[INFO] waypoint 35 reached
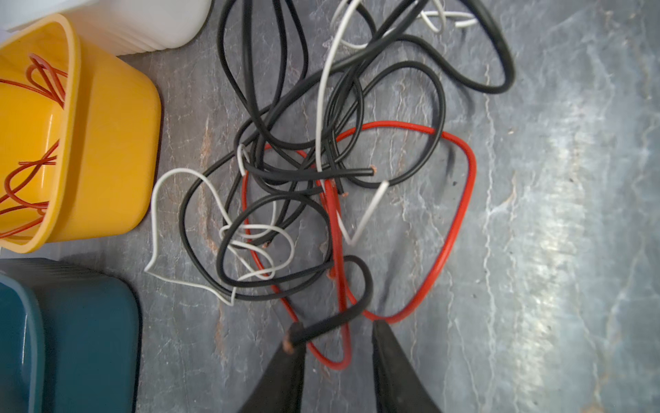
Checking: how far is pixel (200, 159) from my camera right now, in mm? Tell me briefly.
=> Close to 195 mm.
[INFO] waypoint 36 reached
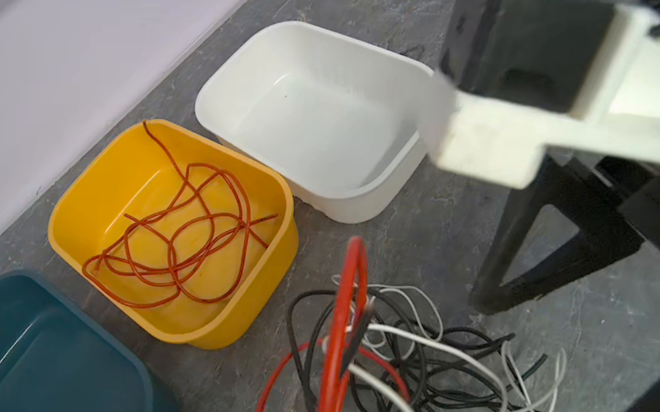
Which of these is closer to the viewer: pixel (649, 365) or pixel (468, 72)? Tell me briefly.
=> Pretty sure it's pixel (468, 72).
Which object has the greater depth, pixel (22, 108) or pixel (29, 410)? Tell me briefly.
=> Pixel (22, 108) is further.
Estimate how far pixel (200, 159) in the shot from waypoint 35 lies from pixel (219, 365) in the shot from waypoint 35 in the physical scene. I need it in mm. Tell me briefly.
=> roughly 151 mm
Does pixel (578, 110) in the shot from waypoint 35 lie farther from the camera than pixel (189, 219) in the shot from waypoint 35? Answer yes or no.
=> no
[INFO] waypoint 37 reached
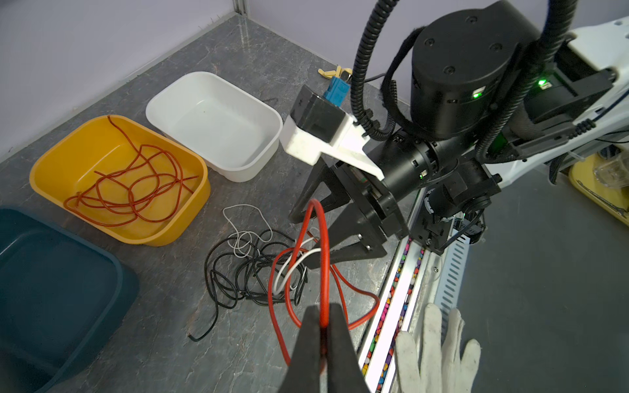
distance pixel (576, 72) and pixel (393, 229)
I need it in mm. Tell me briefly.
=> That's roughly 189 mm.
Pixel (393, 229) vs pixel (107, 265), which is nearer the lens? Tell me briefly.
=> I'd say pixel (393, 229).
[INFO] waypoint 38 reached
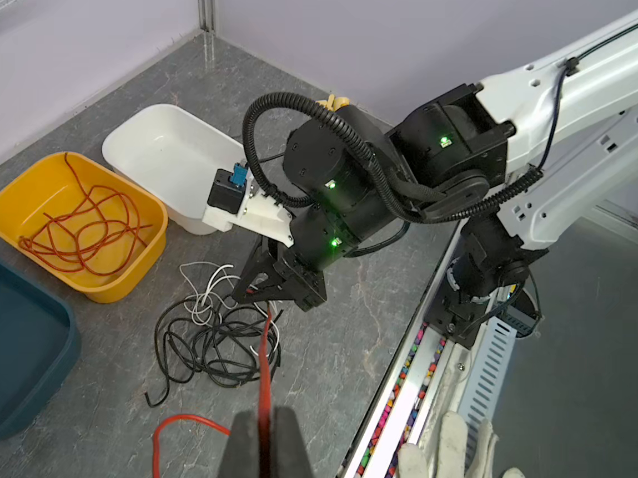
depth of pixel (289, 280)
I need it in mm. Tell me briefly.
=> It's about 354 mm away.
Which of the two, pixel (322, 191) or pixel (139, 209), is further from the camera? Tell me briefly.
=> Pixel (139, 209) is the farther one.
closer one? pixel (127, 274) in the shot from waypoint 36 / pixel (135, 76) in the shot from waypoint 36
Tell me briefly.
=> Pixel (127, 274) in the shot from waypoint 36 sits closer.
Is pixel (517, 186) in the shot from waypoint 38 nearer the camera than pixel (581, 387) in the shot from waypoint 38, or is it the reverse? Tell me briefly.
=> Pixel (517, 186) in the shot from waypoint 38, it seems.
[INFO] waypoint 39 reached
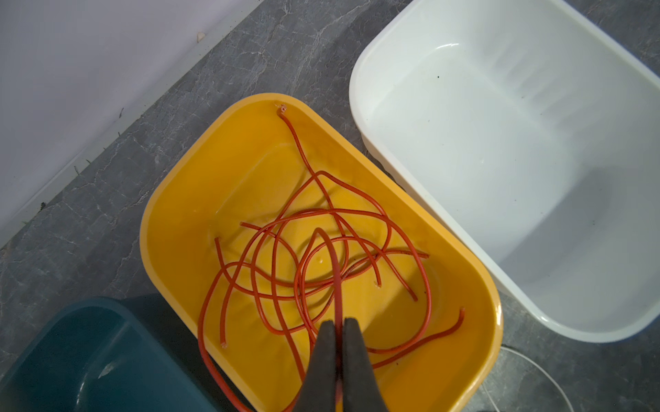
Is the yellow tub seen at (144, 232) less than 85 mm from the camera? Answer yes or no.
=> no
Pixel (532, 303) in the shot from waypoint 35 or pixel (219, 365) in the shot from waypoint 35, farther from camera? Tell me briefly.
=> Pixel (219, 365) in the shot from waypoint 35 is deeper.
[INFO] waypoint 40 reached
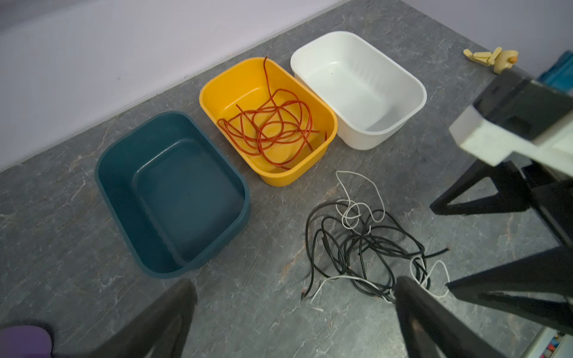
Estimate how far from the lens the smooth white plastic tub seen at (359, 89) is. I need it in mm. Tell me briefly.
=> Roughly 444 mm.
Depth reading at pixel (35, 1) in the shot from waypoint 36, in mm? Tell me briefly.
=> Roughly 490 mm.
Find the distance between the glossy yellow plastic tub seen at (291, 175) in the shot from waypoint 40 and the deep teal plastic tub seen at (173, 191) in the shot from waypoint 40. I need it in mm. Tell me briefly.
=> ~217 mm
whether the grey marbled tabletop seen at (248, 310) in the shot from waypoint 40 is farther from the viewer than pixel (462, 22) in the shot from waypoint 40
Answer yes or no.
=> no
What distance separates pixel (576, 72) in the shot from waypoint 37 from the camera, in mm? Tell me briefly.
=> The camera is 180 mm from pixel (576, 72) in the shot from waypoint 37.
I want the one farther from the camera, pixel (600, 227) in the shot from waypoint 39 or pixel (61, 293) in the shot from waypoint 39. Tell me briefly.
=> Pixel (61, 293) in the shot from waypoint 39.
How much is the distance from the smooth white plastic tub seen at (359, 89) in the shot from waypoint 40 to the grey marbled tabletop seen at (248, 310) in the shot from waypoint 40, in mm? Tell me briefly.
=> About 442 mm, straight-line.
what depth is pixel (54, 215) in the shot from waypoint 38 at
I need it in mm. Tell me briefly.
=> About 541 mm from the camera.
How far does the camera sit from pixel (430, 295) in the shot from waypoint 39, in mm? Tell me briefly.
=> Close to 190 mm.
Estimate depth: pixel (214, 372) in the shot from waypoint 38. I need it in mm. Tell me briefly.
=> Roughly 482 mm.
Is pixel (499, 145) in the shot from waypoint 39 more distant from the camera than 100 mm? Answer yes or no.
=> yes
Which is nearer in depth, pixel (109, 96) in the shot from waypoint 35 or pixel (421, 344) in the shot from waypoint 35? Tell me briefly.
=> Looks like pixel (421, 344) in the shot from waypoint 35.
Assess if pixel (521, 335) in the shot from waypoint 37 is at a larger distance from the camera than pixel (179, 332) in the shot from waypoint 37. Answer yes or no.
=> yes
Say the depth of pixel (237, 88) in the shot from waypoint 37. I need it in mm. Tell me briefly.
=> Approximately 466 mm.
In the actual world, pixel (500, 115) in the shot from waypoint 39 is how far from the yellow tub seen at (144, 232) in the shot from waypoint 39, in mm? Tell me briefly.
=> My estimate is 321 mm.
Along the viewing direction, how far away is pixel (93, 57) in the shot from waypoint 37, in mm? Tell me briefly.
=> Looks like 480 mm.
